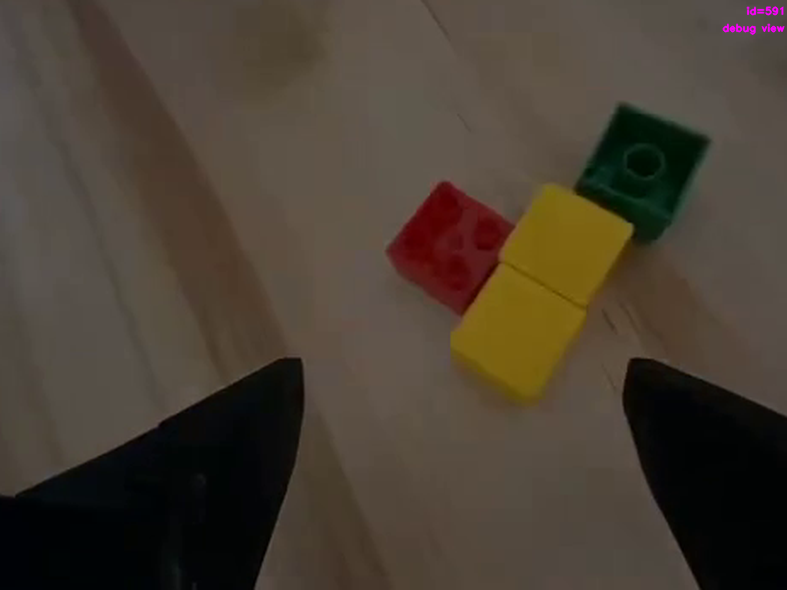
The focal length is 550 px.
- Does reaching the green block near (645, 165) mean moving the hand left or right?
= right
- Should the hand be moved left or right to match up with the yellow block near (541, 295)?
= right
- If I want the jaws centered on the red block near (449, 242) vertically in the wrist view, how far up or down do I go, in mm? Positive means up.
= +8
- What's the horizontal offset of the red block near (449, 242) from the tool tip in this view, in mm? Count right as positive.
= -3
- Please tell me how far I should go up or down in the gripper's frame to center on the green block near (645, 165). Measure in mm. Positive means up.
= +32
